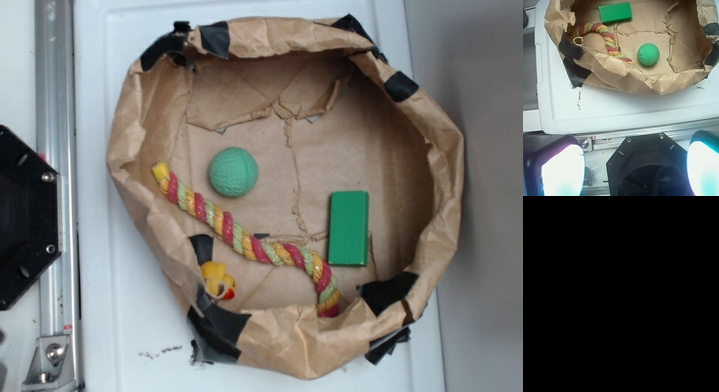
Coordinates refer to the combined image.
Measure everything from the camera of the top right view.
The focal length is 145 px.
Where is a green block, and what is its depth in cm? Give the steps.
Position in the image: (615, 12)
Endpoints: (600, 15), (631, 10)
Size in the image = √((631 - 600)² + (15 - 10)²) = 31 px
Actual size ≈ 6.2 cm
Depth = focal length · actual size / size in the image = 145 · 6.2 / 31 = 29.0 cm
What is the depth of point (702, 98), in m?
0.283
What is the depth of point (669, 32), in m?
0.291
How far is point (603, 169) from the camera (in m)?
0.277
